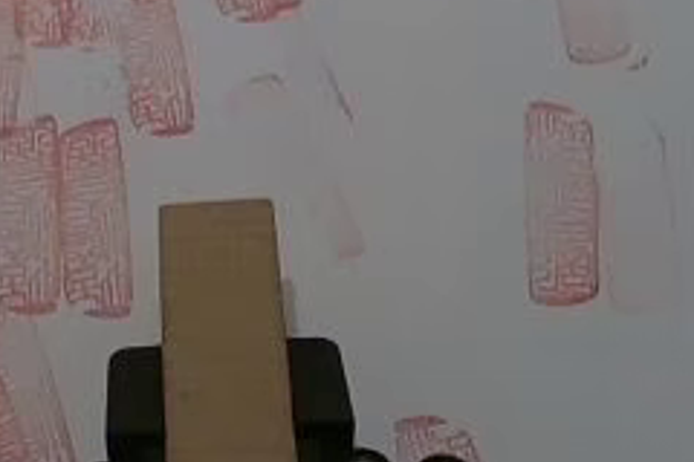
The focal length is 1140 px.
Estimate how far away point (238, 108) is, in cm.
20.3
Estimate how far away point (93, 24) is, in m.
0.213
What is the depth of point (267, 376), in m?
0.160
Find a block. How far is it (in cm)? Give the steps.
Position in the image: (221, 272)
Endpoints: (162, 378), (286, 371)
Span in the image = √((286 - 162)² + (378 - 371)²) = 124 px
Physical span ≈ 1.8 cm
Depth = focal length · physical span / span in the image = 1140 · 1.8 / 124 = 16.5 cm
